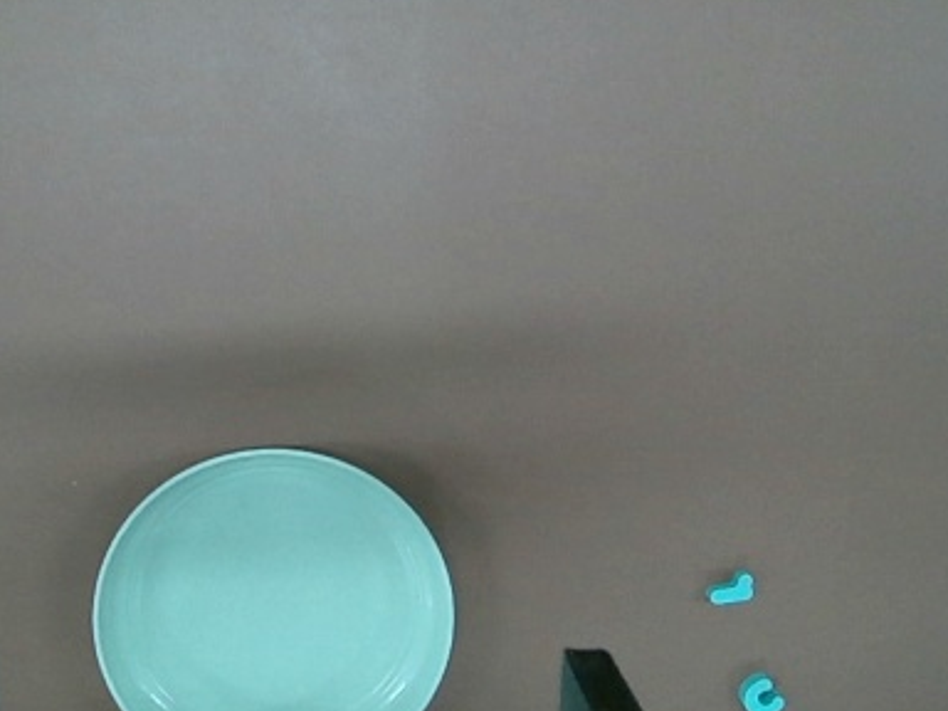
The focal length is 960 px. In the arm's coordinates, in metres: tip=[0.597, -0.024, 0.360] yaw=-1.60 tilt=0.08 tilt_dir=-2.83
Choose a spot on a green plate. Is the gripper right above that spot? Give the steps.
Green plate: at (275, 596)
Going straight down, the gripper lands at: (304, 314)
Gap right in the picture ≈ -0.020 m
Gap up in the picture ≈ -0.163 m
Picture right, in the arm's axes = (cos(yaw), sin(yaw)) = (cos(-1.60), sin(-1.60)) = (-0.029, -1.000)
Picture up, in the arm's axes = (-sin(yaw), cos(yaw)) = (1.000, -0.029)
Move = gap right × picture right + gap up × picture up = -0.020 × (-0.029, -1.000) + (-0.163) × (1.000, -0.029) = (-0.162, 0.025) m
New position = tip + move = (0.597, -0.024) + (-0.162, 0.025) = (0.435, 0.001) m
Distance to move = √((-0.162)² + 0.025²) = 0.164 m
Lined up (within 0.02 m)? 0.164 ≥ 0.02, so no
